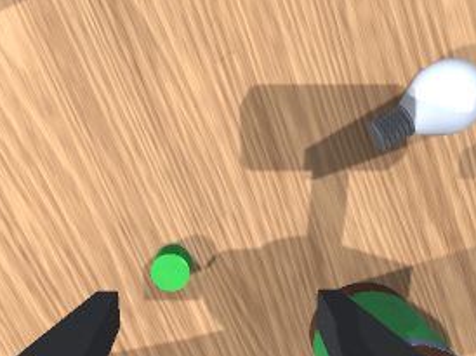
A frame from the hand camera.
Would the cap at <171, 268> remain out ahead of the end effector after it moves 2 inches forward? yep
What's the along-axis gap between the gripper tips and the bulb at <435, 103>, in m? 0.079 meters in the pointing direction.
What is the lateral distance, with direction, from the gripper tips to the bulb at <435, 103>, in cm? I'd say 10.2 centimeters right.
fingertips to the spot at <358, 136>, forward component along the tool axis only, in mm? About 112 millimeters along the axis.
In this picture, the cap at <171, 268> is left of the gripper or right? The cap at <171, 268>? left.
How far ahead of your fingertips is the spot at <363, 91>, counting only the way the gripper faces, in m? Estimated 0.112 meters.
